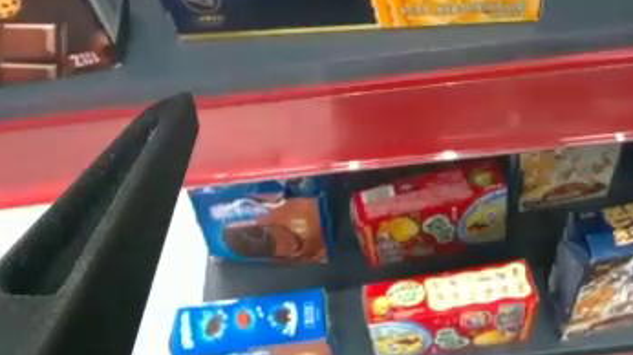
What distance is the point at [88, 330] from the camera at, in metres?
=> 0.087
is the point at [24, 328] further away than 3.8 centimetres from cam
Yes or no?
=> yes
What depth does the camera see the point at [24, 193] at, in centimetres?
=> 25.8
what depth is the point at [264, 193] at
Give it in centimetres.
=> 52.0
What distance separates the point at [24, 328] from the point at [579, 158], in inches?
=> 20.4
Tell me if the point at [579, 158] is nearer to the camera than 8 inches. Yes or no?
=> no
